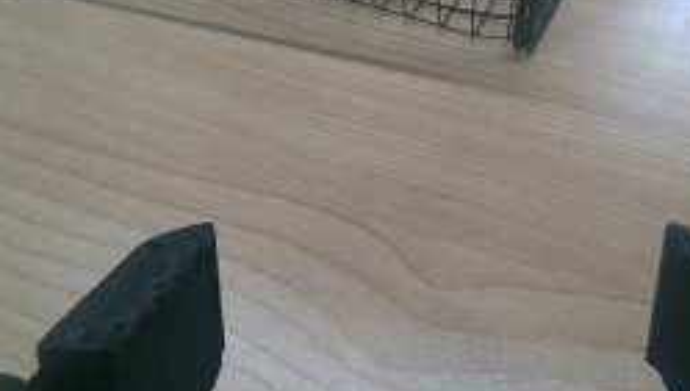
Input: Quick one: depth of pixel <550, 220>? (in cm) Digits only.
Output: 16.3
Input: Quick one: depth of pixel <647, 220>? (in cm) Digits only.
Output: 15.9
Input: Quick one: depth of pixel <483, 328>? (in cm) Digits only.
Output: 14.6
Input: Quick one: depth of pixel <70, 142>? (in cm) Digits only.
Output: 21.0
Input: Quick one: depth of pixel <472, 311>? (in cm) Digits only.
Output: 15.0
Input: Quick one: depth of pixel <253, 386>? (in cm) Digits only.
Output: 14.5
